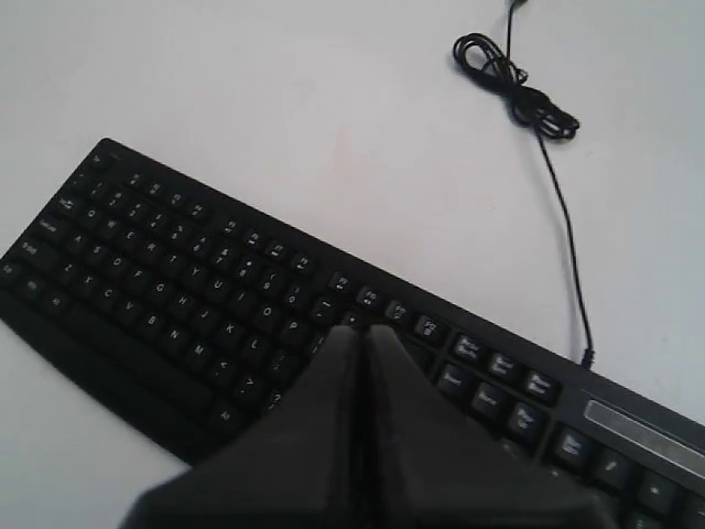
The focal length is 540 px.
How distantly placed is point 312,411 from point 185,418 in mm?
251

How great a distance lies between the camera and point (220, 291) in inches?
13.00

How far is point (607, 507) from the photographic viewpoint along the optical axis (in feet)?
0.810

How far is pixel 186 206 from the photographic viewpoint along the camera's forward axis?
0.363 meters

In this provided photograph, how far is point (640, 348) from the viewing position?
30.0 cm

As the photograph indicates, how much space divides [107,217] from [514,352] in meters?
0.276

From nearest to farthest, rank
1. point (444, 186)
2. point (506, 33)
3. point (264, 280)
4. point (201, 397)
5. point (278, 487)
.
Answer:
1. point (278, 487)
2. point (201, 397)
3. point (264, 280)
4. point (444, 186)
5. point (506, 33)

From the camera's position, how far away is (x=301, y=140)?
40.5 centimetres

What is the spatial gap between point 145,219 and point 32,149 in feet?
0.507

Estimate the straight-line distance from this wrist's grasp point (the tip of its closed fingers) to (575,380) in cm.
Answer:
19.5

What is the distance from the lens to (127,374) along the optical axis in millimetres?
321

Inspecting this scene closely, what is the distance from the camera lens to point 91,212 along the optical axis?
14.77 inches

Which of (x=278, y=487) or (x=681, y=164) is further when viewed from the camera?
(x=681, y=164)

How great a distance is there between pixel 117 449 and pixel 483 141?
0.303m

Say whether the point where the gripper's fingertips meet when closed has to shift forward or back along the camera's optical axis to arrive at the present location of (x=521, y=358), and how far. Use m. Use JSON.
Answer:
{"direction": "forward", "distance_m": 0.164}

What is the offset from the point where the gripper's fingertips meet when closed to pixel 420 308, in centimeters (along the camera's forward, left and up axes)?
(18.5, -3.7, -0.3)

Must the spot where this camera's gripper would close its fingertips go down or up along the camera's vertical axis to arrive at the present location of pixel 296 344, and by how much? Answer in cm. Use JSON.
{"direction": "down", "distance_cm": 2.4}

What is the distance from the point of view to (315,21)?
461 mm

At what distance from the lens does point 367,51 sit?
43.6 cm

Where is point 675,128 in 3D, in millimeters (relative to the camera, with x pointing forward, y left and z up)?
(361, -213, 75)

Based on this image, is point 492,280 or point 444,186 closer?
point 492,280

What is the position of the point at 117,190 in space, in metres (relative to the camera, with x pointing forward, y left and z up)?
(0.380, 0.163, 0.036)

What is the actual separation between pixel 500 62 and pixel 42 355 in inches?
14.44

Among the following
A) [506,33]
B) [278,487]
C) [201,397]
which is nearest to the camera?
[278,487]

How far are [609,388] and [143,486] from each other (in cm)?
25.5

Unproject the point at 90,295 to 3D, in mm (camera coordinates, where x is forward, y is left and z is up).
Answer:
(346, 165, -34)

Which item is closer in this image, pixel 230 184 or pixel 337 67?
pixel 230 184
